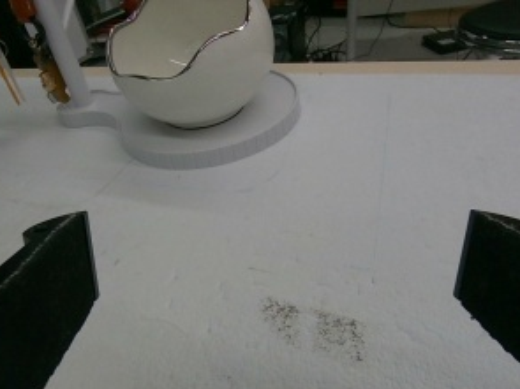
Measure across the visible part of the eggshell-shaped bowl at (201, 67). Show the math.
Actual size ~ 12.9 cm
Opposite edges: (108, 64), (272, 64)
Size in pixels = 272 - 108 = 164 px
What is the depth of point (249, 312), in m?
0.196
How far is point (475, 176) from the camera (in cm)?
24.7
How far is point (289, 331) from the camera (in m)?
0.185
